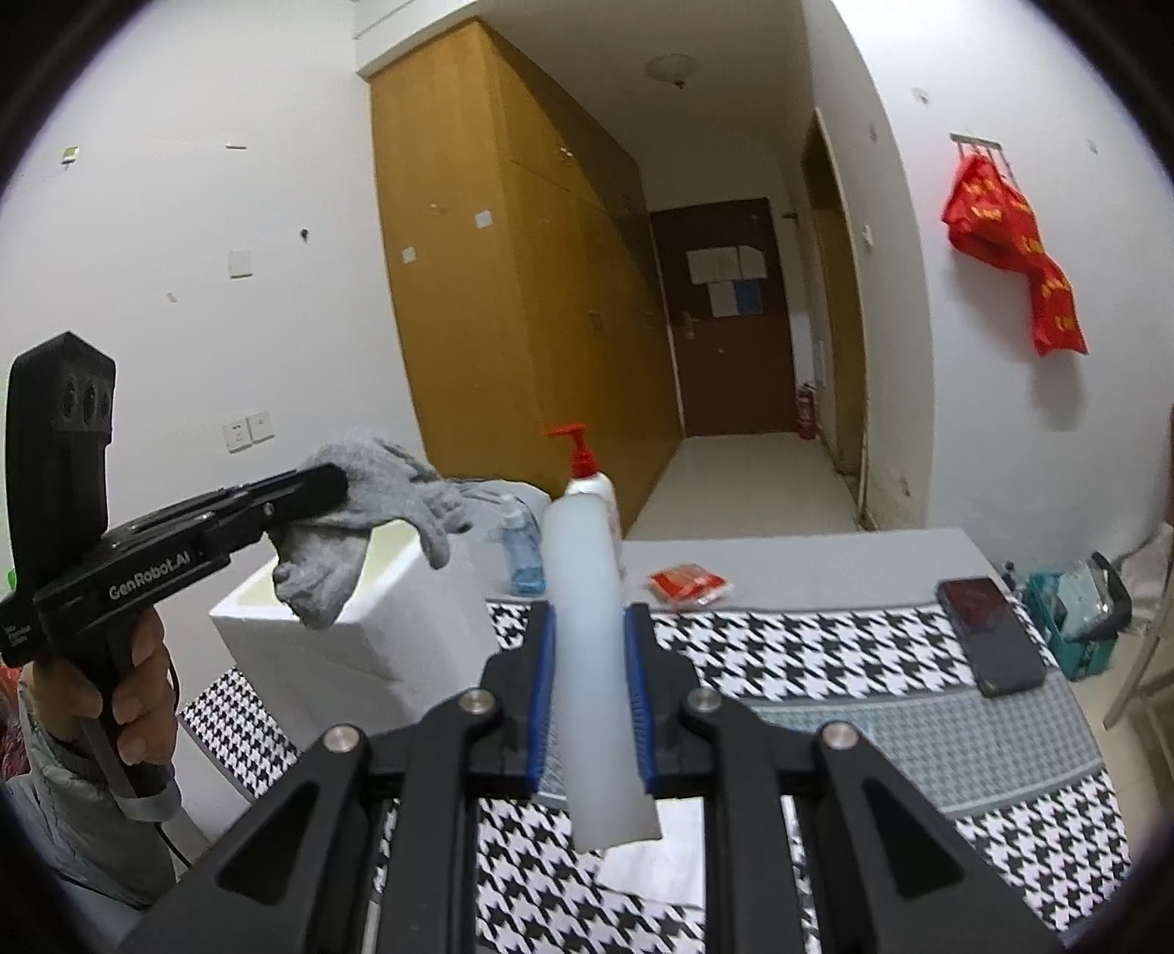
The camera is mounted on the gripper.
Splitting the photo down the middle, which half would be safe to throw away if the glove is needed, right or left? -> right
In photo terms, if a rope tied to the glove is pulled leftwards, does the glove move away from the centre or toward the centre? -> away from the centre
Would the glove take up more of the picture if it were relocated to the white foam tube's position? -> yes
A robot reported the glove as the more distant object compared with the red packet @ (689, 585). Was that report accurate? -> no
